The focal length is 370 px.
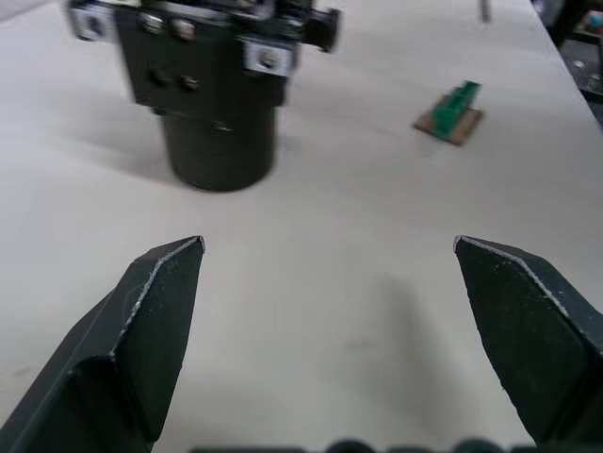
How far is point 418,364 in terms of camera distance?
4.23 inches

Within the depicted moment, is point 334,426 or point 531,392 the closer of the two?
point 531,392

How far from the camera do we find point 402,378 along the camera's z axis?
10.5 cm

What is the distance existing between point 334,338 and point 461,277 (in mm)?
49

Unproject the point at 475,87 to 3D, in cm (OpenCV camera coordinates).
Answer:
(10.0, -8.0, 21.1)

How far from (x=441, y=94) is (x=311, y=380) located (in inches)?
7.53

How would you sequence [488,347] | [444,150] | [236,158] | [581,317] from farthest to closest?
[444,150], [236,158], [488,347], [581,317]

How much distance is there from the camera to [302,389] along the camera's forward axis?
0.332 ft

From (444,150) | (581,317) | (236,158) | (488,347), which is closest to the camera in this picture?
(581,317)

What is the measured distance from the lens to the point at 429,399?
0.328 feet

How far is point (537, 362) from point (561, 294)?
13mm

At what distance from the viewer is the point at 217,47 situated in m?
0.105

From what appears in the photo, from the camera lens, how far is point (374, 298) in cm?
12.2

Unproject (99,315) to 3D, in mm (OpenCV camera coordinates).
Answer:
(-34, 15, 63)

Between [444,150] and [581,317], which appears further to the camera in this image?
[444,150]

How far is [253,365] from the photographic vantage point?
0.335ft

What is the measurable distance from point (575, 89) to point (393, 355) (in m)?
0.234

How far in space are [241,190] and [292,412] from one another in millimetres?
92

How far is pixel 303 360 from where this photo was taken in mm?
107

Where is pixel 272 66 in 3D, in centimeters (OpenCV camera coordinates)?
(-0.9, -4.8, 11.2)

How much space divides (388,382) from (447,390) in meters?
0.016

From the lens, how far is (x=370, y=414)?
0.098 metres

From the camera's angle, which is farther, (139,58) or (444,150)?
(444,150)
